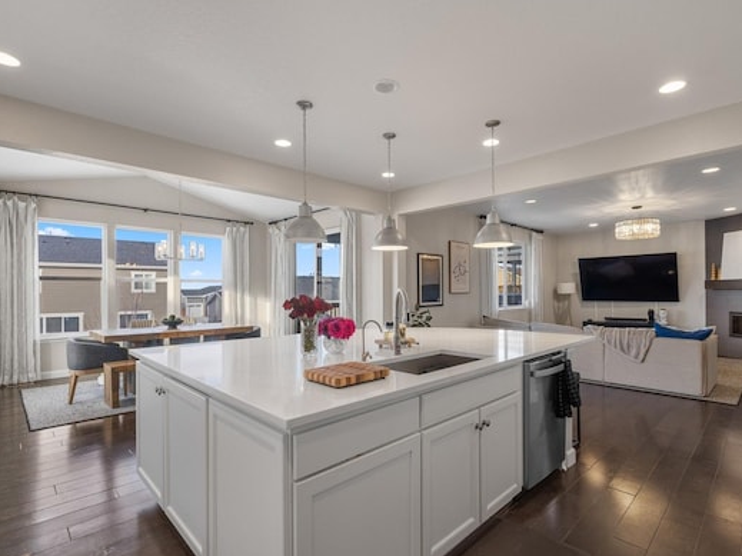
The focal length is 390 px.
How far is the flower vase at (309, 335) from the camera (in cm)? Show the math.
Opposite edges: (307, 317), (307, 357)
Real size ~ 23.3 cm
Size in pixels = 357 - 317 = 40 px
Depth = focal length * real size / size in pixels = 390 * 23.3 / 40 = 227.2 cm
